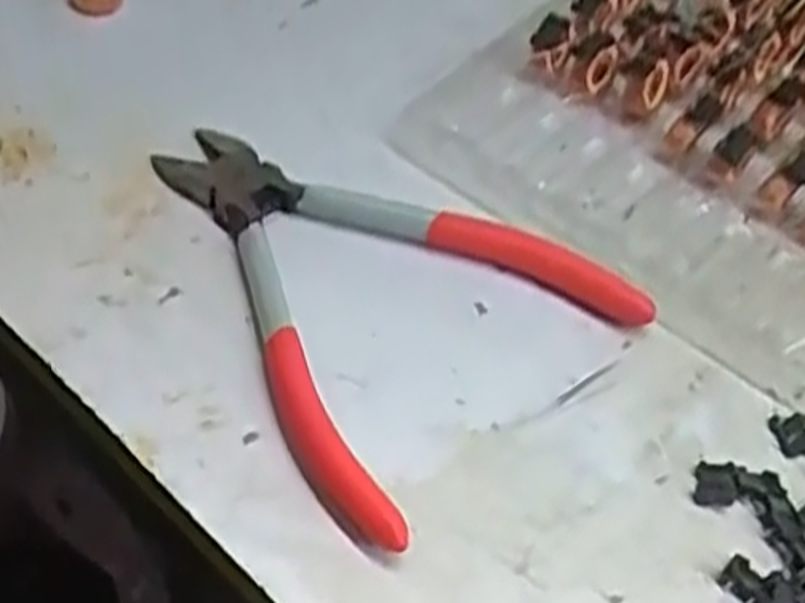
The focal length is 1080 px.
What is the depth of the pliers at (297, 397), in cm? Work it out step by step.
Opposite edges: (153, 158), (653, 319)
Real span across the line of sight ≈ 15.7 cm
Span in pixels = sqrt((653 - 153)^2 + (319 - 158)^2) = 525 px
Depth = focal length * real span / span in pixels = 1080 * 15.7 / 525 = 32.3 cm
